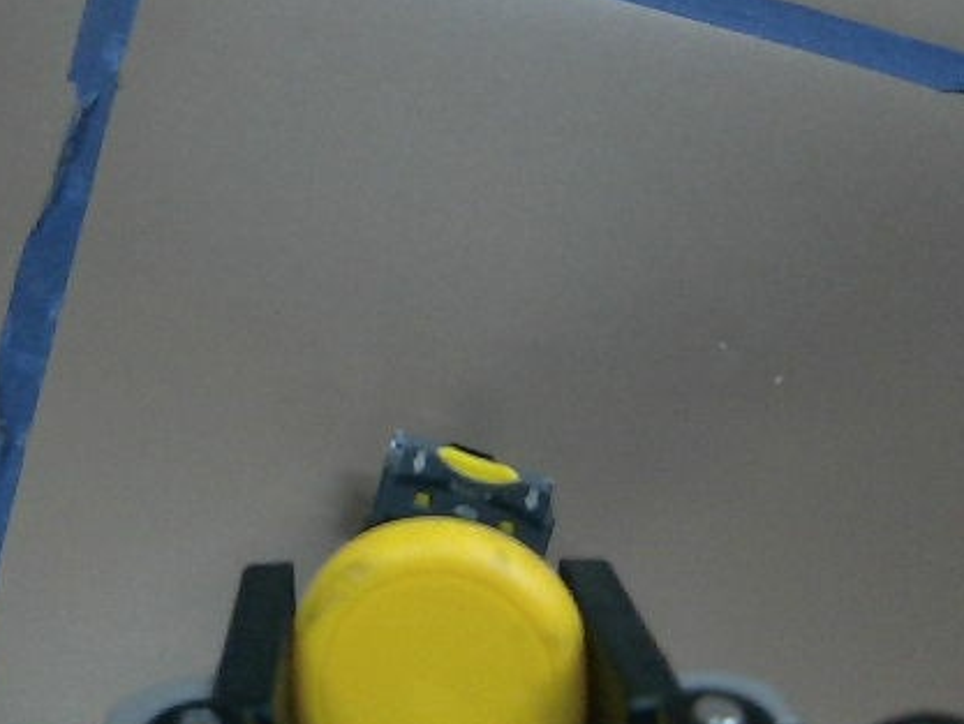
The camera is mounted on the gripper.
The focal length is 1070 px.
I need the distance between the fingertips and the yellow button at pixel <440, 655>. Roughly 0.9 in
